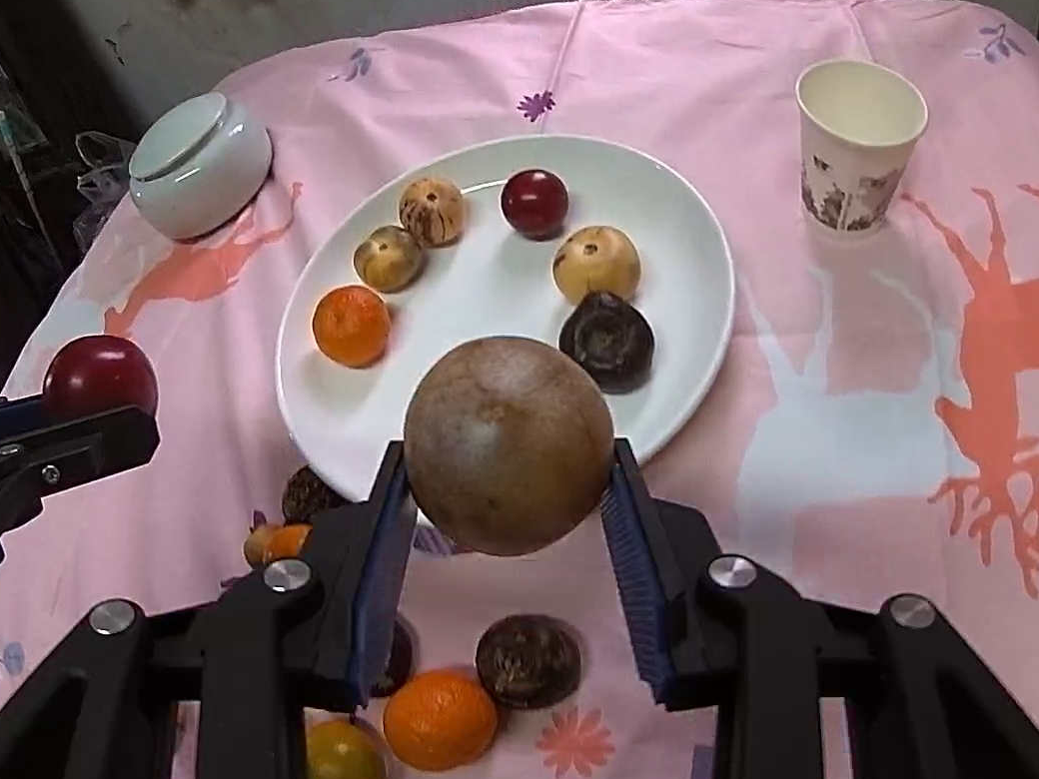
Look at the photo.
**Looking through the camera, how would the small red tomato @ x=533, y=202 have to move, left/right, up/down and forward/back, to end up at the round brown fruit @ x=507, y=427? No need to be exact.**
Left by 0.01 m, down by 0.08 m, back by 0.26 m

**in the photo, does the round brown fruit @ x=507, y=427 have to go down or up to get to the paper cup @ x=861, y=117?**
Up

**Say right or left: which way should the paper cup @ x=861, y=117 move to be centred horizontally in this photo?**
Left

**Estimate the width of the round brown fruit @ x=507, y=427: is it above 0.05 m? Reply YES or NO.**
NO

**Looking at the picture, would you say the pale round fruit @ x=429, y=207 is left or right of the paper cup @ x=861, y=117?**
Left

**Is the small red tomato @ x=533, y=202 narrow enough for a parallel gripper with a 0.062 m stroke? Reply YES or NO.**
YES

**Is the pale round fruit @ x=429, y=207 narrow enough for the jaws at an opening of 0.021 m? Reply YES or NO.**
NO

**The round brown fruit @ x=507, y=427 is staying where it is; to get the pale round fruit @ x=429, y=207 there, must it go farther from the camera or closer to it?**
Closer

